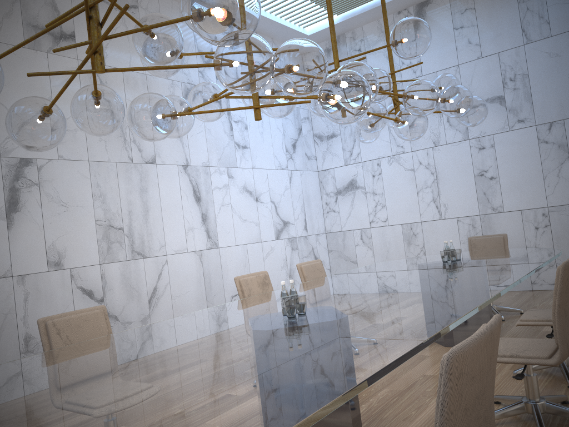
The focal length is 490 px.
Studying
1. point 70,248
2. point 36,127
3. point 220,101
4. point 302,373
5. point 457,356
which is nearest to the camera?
point 457,356

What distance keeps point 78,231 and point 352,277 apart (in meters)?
3.21

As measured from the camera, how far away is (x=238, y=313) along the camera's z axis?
11.1ft

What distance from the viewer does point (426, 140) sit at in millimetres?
8526

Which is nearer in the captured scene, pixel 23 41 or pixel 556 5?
pixel 23 41

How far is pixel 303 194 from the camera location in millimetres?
9393

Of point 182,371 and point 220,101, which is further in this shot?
point 220,101

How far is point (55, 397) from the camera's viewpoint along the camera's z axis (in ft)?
6.12

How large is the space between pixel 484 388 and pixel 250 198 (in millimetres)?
6854

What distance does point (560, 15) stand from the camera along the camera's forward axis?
7226mm

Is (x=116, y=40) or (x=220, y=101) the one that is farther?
(x=116, y=40)

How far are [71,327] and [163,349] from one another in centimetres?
115

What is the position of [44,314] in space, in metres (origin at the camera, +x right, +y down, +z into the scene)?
(-2.58, 1.09, 5.30)

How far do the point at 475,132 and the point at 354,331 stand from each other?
21.6ft

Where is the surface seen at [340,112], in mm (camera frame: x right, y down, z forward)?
(287, -513, 2508)

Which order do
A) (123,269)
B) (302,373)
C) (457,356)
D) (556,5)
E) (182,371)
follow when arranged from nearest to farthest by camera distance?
(457,356) → (302,373) → (182,371) → (123,269) → (556,5)

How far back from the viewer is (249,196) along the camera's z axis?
26.8ft

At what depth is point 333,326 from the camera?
256cm

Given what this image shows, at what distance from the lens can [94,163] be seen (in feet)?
19.6

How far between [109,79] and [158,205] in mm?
1725

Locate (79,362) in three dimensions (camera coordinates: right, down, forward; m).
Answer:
(-1.02, 0.74, 2.45)

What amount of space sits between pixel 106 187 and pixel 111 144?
57cm

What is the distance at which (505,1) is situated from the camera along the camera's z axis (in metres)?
7.66
